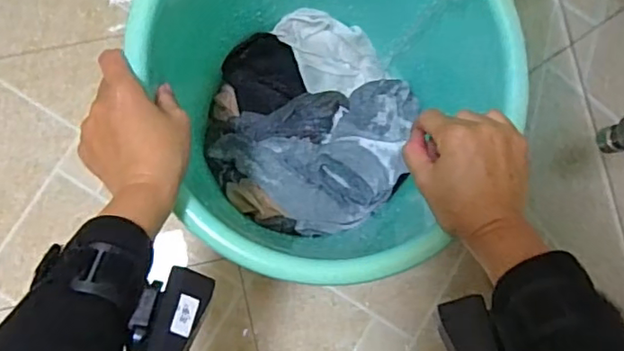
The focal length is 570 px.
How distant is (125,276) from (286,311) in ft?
1.277

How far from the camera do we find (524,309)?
0.350 meters

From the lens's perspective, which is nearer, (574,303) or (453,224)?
(574,303)

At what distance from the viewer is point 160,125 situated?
40.1cm

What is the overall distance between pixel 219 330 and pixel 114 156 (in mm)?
358

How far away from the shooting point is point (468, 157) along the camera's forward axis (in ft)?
1.326

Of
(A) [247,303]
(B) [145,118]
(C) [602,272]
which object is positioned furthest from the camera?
(A) [247,303]

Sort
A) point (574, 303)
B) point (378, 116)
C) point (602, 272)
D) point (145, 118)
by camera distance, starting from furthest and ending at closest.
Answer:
point (378, 116), point (602, 272), point (145, 118), point (574, 303)

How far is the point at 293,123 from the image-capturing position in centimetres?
64.4

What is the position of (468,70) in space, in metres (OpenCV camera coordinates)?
(0.143, -0.095, 0.526)

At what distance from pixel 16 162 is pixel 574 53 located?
620 mm

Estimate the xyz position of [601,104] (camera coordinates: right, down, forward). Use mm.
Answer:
(222, -54, 441)

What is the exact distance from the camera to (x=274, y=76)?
655 millimetres

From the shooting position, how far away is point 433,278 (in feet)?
2.334

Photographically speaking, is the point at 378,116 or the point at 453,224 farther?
the point at 378,116

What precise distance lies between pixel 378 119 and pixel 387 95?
27 millimetres

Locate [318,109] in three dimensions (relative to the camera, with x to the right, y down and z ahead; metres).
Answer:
(0.007, -0.073, 0.639)

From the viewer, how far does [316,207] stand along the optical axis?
2.087 ft

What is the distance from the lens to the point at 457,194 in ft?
1.339

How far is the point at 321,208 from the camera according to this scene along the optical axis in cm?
63.8

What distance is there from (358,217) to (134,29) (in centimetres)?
32.8

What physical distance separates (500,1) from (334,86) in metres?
0.246

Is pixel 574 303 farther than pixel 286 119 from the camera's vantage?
No
